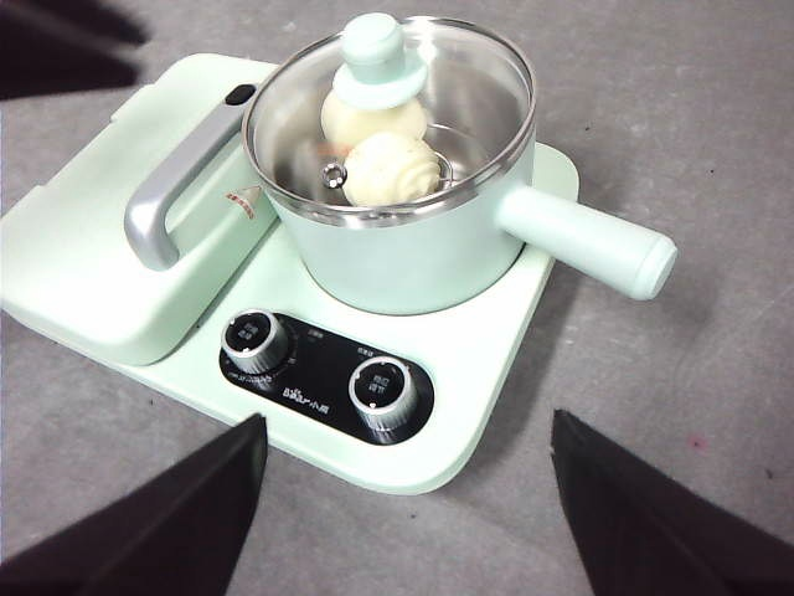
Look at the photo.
the ridged bun relative to the jaws, all three axes please
Roughly is fine. -> 0.01 m left, 0.02 m up and 0.21 m forward in the hand's frame.
L/R offset to the flat grill lid from the tips? Roughly is fine. -> Close to 0.20 m left.
Check the distance from my fingertips to the small steamer. Roughly is fine. -> roughly 0.16 m
